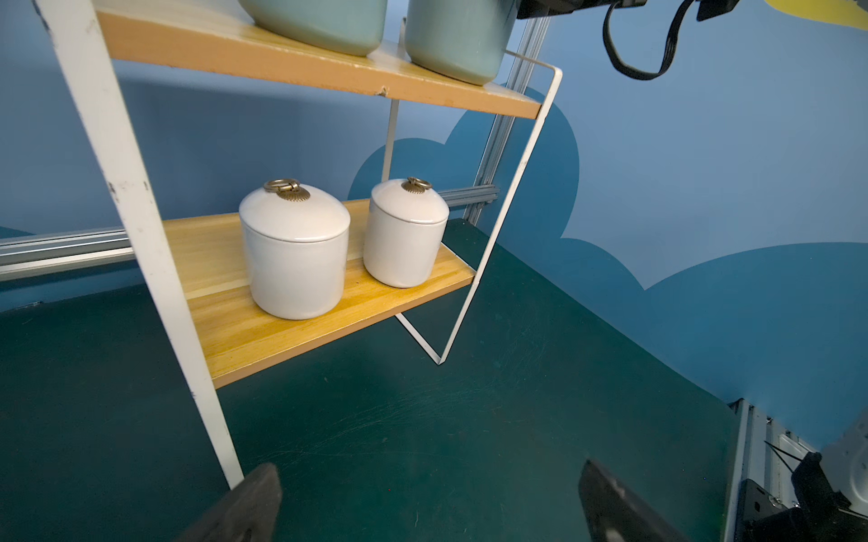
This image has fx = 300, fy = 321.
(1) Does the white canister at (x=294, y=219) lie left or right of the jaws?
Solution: left
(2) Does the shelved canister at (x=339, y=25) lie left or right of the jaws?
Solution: left
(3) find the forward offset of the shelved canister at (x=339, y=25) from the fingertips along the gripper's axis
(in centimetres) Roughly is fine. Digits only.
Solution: 12
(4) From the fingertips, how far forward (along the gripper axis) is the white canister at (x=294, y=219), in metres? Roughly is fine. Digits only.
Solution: 0.14
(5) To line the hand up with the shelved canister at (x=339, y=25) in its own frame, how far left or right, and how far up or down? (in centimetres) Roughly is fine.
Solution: left by 4, up by 13
